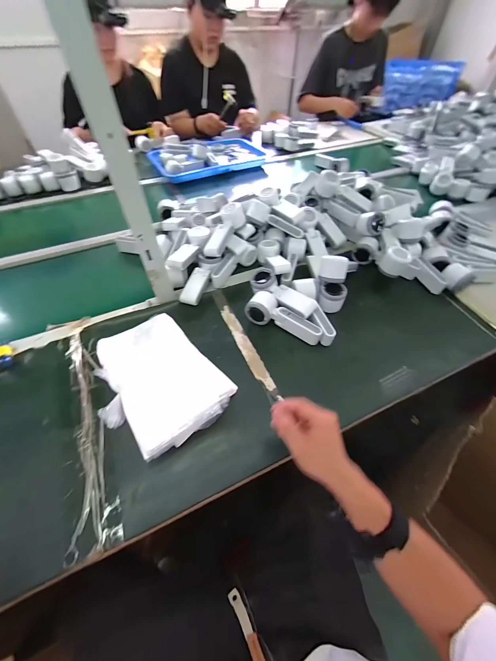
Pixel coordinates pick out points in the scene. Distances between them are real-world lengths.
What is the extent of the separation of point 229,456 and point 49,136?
100.48 inches

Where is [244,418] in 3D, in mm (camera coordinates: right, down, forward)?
(-6, 149, 447)

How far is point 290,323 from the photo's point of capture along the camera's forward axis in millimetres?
554

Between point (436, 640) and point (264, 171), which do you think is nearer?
point (436, 640)

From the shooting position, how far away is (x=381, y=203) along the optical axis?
2.429 feet

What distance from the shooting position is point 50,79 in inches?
67.16

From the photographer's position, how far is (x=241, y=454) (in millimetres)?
418

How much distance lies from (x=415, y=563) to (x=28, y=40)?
275.0 cm

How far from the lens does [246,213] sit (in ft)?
2.364

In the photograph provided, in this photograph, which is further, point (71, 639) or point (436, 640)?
point (71, 639)

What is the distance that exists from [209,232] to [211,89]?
4.587 feet

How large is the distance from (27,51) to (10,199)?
139.9 cm

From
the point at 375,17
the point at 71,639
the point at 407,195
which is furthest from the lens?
the point at 375,17

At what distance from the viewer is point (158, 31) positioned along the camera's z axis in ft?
6.204

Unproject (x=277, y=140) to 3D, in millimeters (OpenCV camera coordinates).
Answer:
(140, -914, 1270)

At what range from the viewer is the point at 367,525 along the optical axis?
32.8 centimetres

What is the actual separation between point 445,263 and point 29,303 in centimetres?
219.2

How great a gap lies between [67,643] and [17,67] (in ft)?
8.656

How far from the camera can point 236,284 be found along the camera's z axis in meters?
0.676

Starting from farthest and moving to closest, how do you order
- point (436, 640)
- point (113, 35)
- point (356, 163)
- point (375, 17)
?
point (356, 163)
point (375, 17)
point (113, 35)
point (436, 640)

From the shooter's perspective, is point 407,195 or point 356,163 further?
point 356,163

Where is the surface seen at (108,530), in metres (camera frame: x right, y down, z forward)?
(-0.190, 0.274, 0.361)

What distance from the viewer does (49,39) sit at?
1.581 metres
